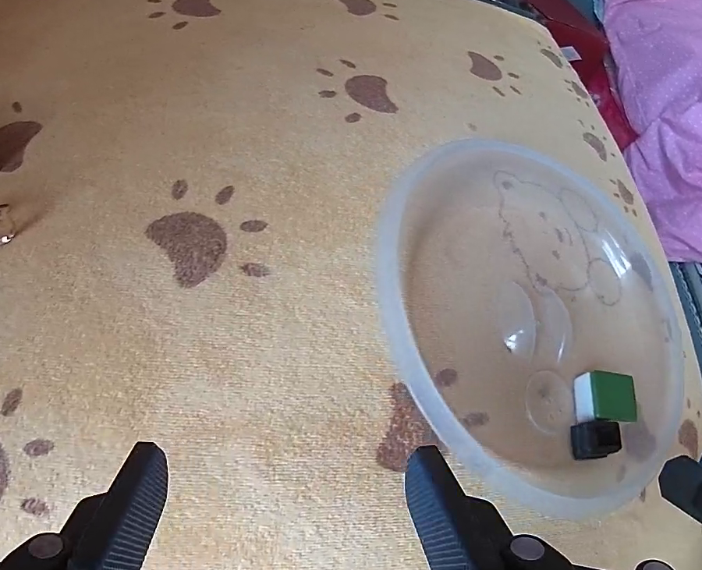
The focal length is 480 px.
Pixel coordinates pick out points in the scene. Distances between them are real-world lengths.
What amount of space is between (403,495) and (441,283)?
4.63 inches

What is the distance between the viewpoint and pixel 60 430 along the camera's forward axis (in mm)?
175

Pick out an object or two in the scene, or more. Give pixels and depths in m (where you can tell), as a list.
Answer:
- small black box (597,440): 0.228 m
- table (204,71): 0.296 m
- green-and-white block (606,398): 0.245 m
- clear plastic bowl (391,297)

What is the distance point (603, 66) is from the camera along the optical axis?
1.22 meters

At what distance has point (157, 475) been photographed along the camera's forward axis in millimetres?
99

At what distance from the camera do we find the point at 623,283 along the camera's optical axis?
32.1 cm

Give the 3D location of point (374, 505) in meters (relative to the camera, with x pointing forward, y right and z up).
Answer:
(0.201, 0.013, -0.099)

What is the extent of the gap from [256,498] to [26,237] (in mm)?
177

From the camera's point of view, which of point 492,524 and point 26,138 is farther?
point 26,138

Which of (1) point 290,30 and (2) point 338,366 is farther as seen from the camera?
(1) point 290,30

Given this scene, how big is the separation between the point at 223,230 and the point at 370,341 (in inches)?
3.75

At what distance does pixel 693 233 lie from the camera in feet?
3.11

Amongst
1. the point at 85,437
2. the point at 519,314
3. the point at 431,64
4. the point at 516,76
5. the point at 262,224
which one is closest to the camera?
the point at 85,437

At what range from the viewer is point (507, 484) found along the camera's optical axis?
19.0 centimetres

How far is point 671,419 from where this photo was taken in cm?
24.4

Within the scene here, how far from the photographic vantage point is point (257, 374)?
0.703ft

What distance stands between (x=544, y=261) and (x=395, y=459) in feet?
0.56

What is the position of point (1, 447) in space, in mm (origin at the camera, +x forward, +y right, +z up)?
(162, -153, -70)
